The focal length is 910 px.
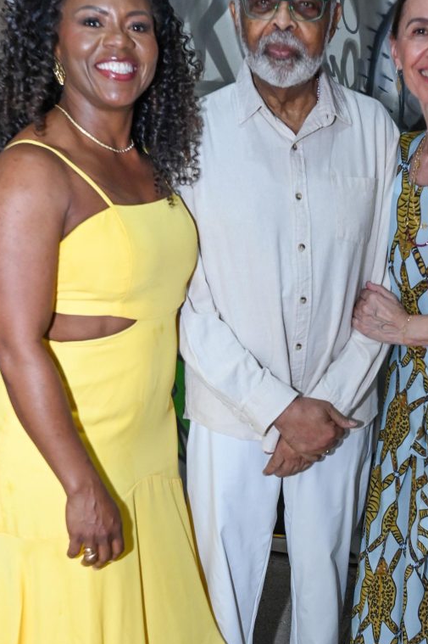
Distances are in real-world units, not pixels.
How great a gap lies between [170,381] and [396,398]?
51 cm

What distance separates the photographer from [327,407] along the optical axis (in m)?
2.09

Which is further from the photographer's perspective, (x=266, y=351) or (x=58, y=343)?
(x=266, y=351)

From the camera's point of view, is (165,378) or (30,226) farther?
(165,378)

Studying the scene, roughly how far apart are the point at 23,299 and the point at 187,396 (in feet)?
2.20

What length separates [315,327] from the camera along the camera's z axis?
2.10m

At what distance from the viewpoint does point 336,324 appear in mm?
2127

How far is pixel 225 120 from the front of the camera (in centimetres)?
206

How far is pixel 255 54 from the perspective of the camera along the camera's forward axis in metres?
2.02

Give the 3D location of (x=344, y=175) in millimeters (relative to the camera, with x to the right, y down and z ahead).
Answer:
(295, -328, 2065)

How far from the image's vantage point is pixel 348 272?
82.4 inches

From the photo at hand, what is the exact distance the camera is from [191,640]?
2000mm

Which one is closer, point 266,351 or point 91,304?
point 91,304

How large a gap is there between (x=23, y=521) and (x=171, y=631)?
16.9 inches

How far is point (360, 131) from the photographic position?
2.11 meters

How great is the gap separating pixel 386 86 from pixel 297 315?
1.33 metres

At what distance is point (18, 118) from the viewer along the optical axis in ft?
6.10

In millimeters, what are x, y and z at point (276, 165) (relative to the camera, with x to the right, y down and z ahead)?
(140, -343, 2041)

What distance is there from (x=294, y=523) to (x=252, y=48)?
111 cm

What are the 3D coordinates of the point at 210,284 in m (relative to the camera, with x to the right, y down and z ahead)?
(-0.01, -0.08, 2.07)

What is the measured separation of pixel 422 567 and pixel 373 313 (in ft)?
1.91
